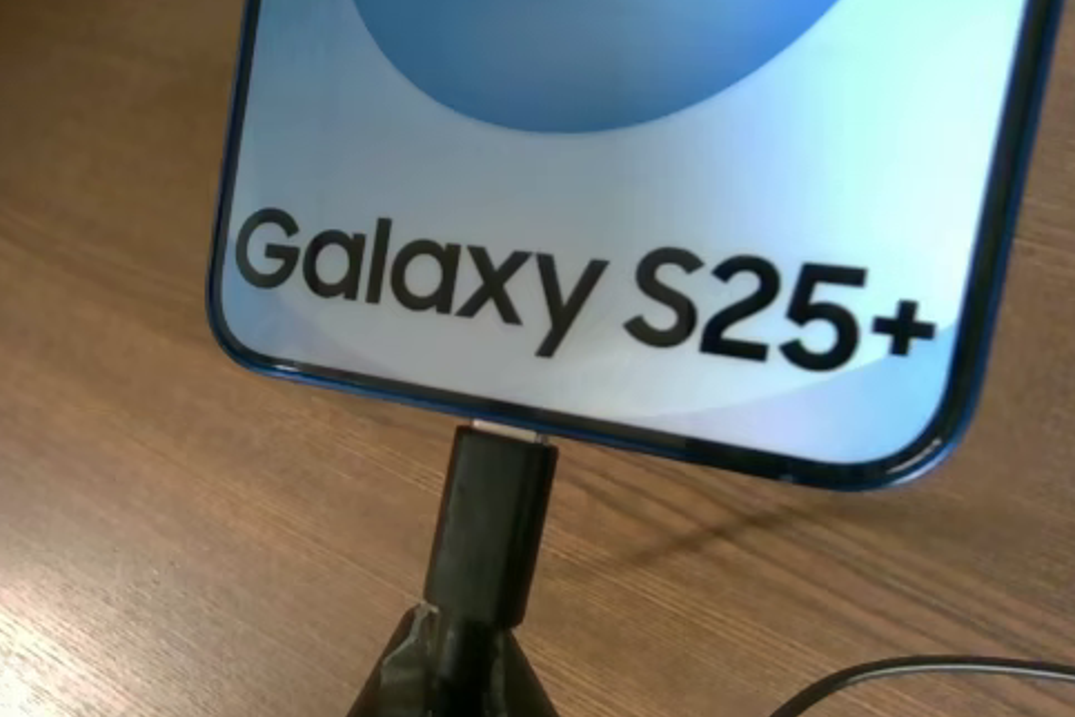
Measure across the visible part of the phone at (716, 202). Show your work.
Physical span: about 7.6 cm
Edge pixels: (228, 134), (1011, 243)
Apparent span = sqrt((1011 - 228)^2 + (243 - 134)^2) = 791 px
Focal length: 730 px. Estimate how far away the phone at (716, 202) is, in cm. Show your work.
Depth = focal length * physical span / apparent span = 730 * 7.6 / 791 = 7.0 cm
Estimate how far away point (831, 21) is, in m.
0.060
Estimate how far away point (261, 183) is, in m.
0.080
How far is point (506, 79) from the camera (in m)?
0.070
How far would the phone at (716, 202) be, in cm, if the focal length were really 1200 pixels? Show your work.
Depth = focal length * physical span / apparent span = 1200 * 7.6 / 791 = 11.5 cm
